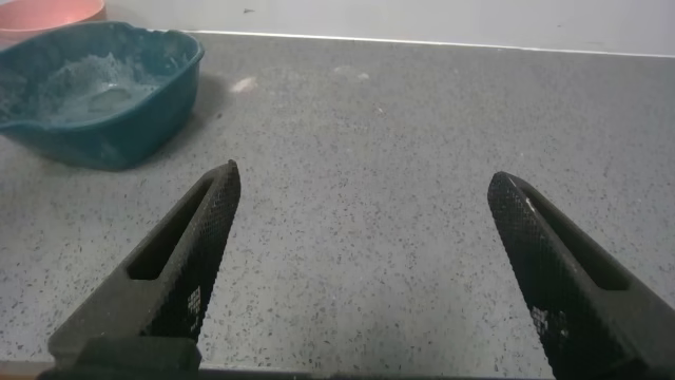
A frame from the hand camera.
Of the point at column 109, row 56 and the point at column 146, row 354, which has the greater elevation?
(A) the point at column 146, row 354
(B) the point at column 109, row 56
(A)
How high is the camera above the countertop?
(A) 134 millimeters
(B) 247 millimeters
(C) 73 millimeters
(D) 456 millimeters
(B)
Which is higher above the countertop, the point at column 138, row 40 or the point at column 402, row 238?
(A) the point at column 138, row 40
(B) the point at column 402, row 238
(A)
